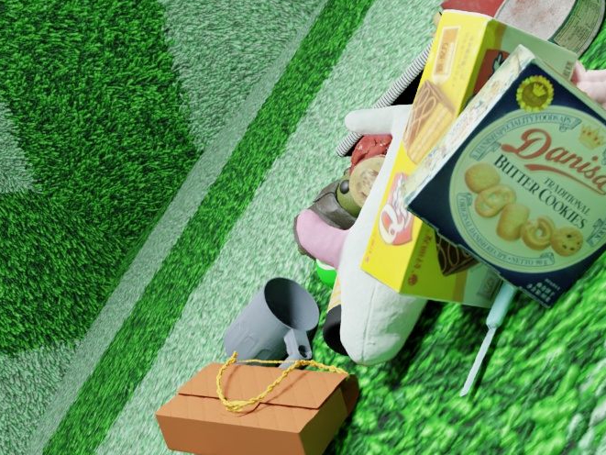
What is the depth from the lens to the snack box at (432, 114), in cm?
70.2
